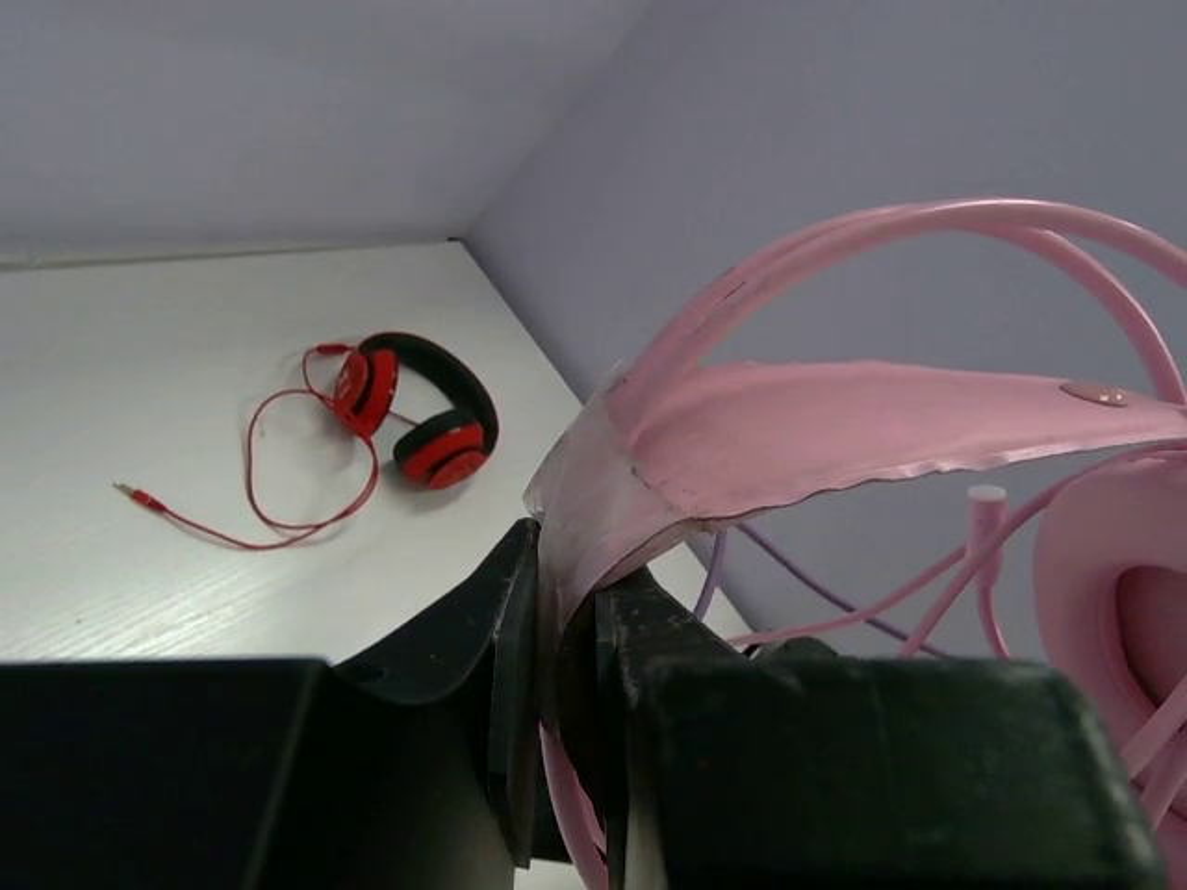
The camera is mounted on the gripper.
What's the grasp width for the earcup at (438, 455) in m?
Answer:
0.083
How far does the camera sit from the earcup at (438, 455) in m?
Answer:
0.674
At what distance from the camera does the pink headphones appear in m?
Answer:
0.119
